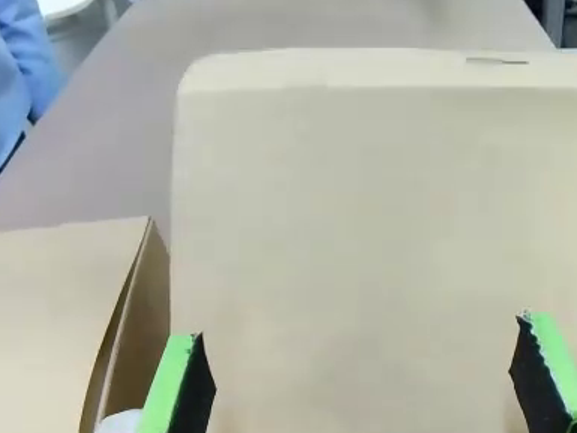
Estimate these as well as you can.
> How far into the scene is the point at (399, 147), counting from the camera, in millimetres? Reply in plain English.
The depth of the point at (399, 147) is 191mm.
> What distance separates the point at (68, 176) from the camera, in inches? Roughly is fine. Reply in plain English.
The depth of the point at (68, 176) is 19in.
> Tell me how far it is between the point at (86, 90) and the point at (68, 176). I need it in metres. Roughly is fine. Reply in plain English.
The distance separating the point at (86, 90) and the point at (68, 176) is roughly 0.17m.
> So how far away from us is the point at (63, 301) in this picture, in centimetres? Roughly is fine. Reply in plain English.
Measured from the camera, the point at (63, 301) is 25cm away.
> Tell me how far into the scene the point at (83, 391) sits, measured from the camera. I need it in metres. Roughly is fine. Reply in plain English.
Seen from the camera, the point at (83, 391) lies at a depth of 0.21m.
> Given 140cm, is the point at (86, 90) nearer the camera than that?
yes
